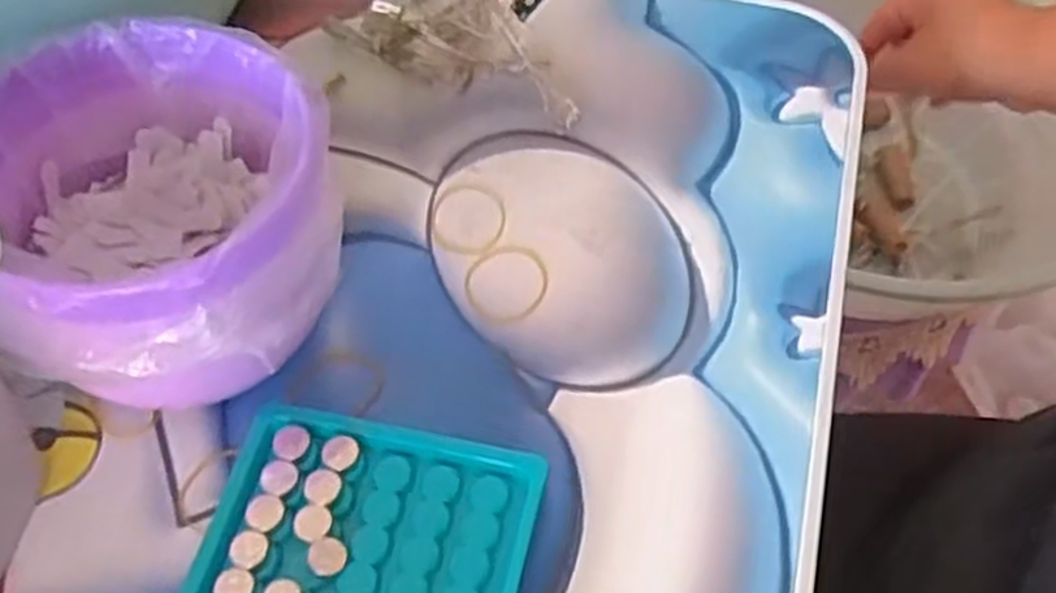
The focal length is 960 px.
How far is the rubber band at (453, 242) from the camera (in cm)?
37.6
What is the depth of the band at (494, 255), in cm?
36.0
